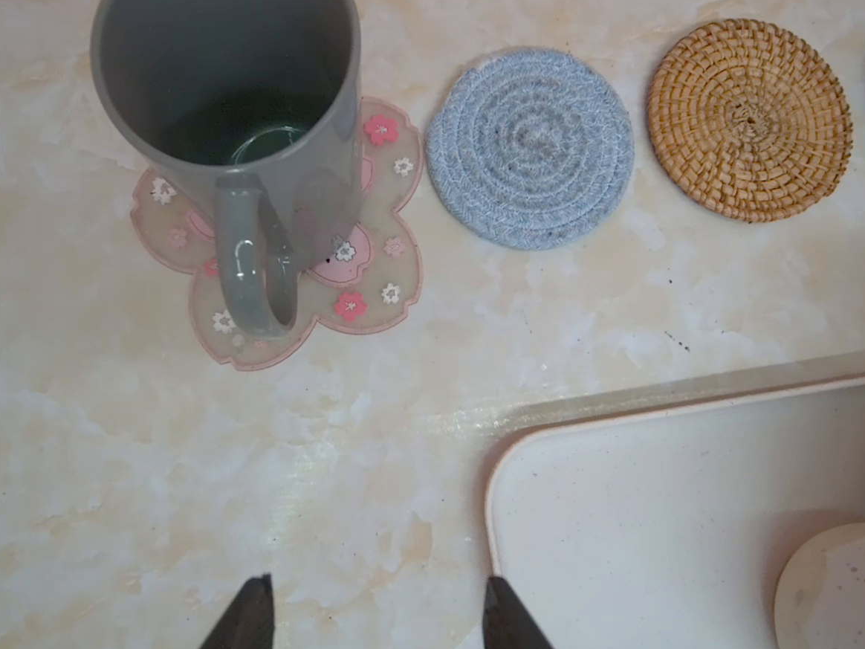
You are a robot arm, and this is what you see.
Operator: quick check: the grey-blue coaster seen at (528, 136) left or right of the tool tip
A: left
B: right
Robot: B
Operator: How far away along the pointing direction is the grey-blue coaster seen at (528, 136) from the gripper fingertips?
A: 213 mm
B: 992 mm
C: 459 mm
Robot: A
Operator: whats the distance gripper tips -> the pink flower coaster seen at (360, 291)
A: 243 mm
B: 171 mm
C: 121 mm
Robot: B
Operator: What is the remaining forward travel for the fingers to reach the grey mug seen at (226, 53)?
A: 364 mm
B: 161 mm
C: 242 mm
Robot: B
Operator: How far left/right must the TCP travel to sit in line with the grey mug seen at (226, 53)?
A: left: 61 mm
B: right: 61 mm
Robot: A
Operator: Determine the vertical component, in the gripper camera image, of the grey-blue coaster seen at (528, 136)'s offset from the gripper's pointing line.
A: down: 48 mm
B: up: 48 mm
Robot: B
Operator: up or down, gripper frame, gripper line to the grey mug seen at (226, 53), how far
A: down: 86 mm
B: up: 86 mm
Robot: B
